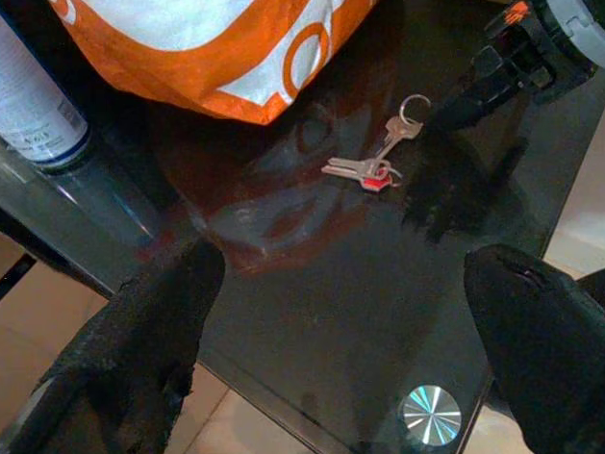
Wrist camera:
Input: Judging from the image, how far is the surface at x=486, y=186 from the surface at x=367, y=147 in centimetres? Round it.
Output: 9
Input: Judging from the image, how far is the surface at x=541, y=83 from the surface at x=387, y=173 in centimetres? Round it.
Output: 10
Input: Judging from the image, how far is the surface at x=302, y=196 from the surface at x=515, y=53 in centimetres? Round it.
Output: 16
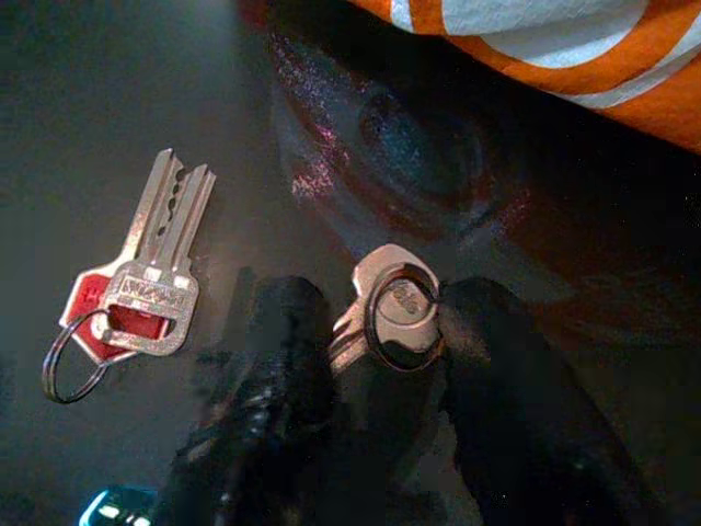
Input: Judging from the image, how far is the surface at x=127, y=456 from the surface at x=370, y=424 in centimetres? Round it.
Output: 6
Input: Judging from the image, how far is the surface at x=211, y=295 from the surface at x=53, y=184 in centimetres? Round it.
Output: 5
Input: Judging from the image, how far is the surface at x=265, y=125 from the surface at x=508, y=256 in centimetres? Round it.
Output: 9
